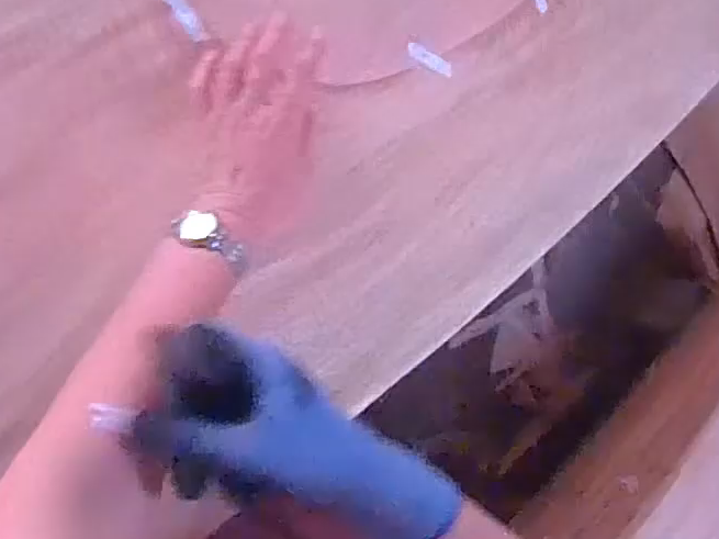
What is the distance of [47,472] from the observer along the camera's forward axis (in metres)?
0.30

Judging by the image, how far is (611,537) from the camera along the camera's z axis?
38.14 inches

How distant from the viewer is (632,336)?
1.59m

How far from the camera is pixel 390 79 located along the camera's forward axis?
1.902ft

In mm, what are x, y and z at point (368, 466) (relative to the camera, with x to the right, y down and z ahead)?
(5, 102, 342)

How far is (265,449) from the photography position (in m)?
0.33

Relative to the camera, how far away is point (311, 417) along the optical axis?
1.112 ft

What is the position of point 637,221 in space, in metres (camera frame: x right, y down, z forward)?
(0.735, -0.120, 1.672)

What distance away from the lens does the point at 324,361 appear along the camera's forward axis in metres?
0.57

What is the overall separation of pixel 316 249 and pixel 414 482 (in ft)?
0.83

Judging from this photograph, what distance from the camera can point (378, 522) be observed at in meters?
0.34

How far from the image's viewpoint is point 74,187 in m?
0.47

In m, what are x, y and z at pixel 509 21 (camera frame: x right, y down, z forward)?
(0.152, -0.243, 0.625)
